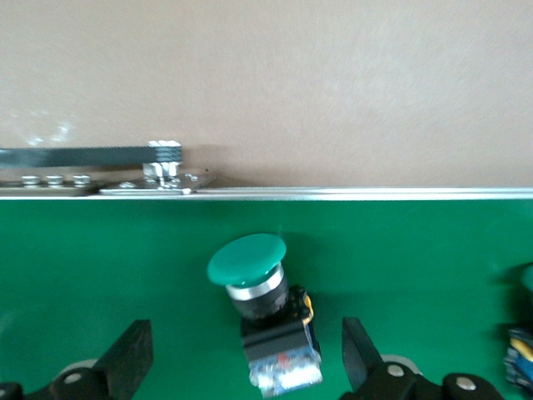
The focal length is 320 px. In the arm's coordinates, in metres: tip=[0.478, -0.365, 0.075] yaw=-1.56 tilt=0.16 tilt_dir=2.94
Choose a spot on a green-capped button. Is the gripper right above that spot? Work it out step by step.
Green-capped button: pixel (262, 308)
Where the gripper would land: (248, 325)
Gap right in the picture ≈ 0.008 m
Gap up in the picture ≈ 0.015 m
Picture right, in the arm's axes = (cos(yaw), sin(yaw)) = (cos(-1.56), sin(-1.56)) = (0.011, -1.000)
Picture up, in the arm's axes = (-sin(yaw), cos(yaw)) = (1.000, 0.011)
Move = gap right * picture right + gap up * picture up = 0.008 * (0.011, -1.000) + 0.015 * (1.000, 0.011) = (0.015, -0.008) m
New position = tip + move = (0.478, -0.365) + (0.015, -0.008) = (0.493, -0.373) m
Distance to move = sqrt(0.015^2 + (-0.008)^2) = 0.017 m
Lined up (within 0.02 m)? 0.017 < 0.02, so yes
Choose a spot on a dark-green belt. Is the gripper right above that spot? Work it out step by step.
Dark-green belt: pixel (100, 267)
Where the gripper would land: (248, 325)
Gap right in the picture ≈ -0.083 m
Gap up in the picture ≈ 0.025 m
Picture right, in the arm's axes = (cos(yaw), sin(yaw)) = (cos(-1.56), sin(-1.56)) = (0.011, -1.000)
Picture up, in the arm's axes = (-sin(yaw), cos(yaw)) = (1.000, 0.011)
Move = gap right * picture right + gap up * picture up = -0.083 * (0.011, -1.000) + 0.025 * (1.000, 0.011) = (0.024, 0.083) m
New position = tip + move = (0.478, -0.365) + (0.024, 0.083) = (0.502, -0.282) m
Distance to move = sqrt(0.024^2 + 0.083^2) = 0.086 m
Lined up (within 0.02 m)? 0.086 >= 0.02, so no
